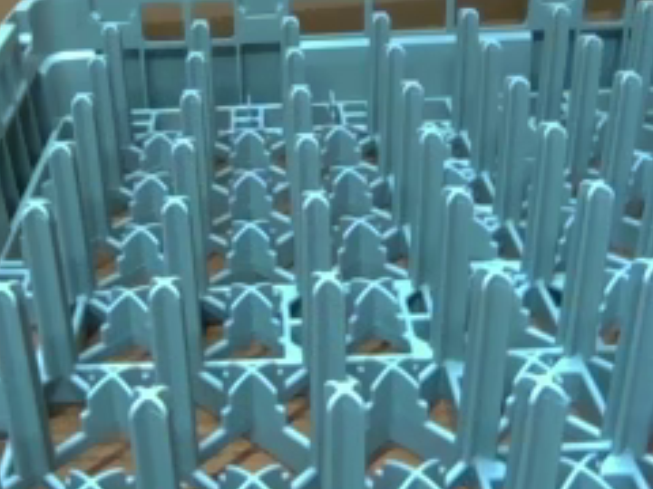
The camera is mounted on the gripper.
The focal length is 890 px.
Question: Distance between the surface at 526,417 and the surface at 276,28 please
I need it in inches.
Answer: 14.5 in

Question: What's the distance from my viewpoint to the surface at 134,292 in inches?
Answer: 15.4 in

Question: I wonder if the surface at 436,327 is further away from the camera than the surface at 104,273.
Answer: No

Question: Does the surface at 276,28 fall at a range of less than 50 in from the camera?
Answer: Yes

